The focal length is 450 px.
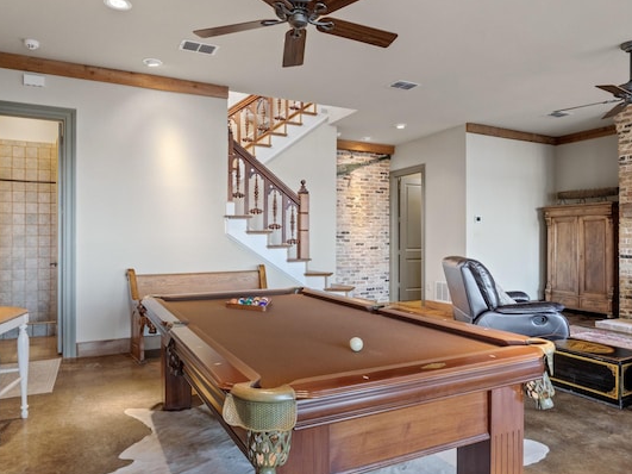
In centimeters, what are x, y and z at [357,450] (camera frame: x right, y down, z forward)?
(12, 64, 135)

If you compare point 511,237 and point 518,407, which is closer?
point 518,407

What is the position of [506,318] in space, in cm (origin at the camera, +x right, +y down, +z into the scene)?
(169, 72, 402)

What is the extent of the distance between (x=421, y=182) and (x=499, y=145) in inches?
53.2

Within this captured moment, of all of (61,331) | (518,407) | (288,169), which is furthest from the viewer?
(288,169)

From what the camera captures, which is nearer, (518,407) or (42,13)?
(518,407)

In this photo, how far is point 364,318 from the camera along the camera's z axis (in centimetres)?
241

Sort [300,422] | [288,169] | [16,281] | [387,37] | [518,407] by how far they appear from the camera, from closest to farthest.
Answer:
[300,422] → [518,407] → [387,37] → [16,281] → [288,169]

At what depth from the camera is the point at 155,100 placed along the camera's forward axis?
4.72 meters

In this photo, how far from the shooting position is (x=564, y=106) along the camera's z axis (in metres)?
6.02

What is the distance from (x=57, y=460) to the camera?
92.2 inches

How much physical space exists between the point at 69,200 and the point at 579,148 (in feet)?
25.0

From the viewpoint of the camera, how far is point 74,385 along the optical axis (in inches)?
140

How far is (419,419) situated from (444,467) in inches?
41.3

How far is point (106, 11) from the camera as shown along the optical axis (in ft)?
11.0

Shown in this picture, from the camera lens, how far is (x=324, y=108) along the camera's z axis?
6498 mm

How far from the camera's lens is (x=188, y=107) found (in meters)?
4.88

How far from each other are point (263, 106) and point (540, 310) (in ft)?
15.1

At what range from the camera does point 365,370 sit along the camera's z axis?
136 centimetres

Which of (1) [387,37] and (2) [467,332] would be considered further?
(1) [387,37]

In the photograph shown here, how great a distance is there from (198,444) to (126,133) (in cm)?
330

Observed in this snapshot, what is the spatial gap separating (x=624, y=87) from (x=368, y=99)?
2660mm

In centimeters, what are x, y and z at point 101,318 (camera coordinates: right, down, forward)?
(-214, 81, 450)
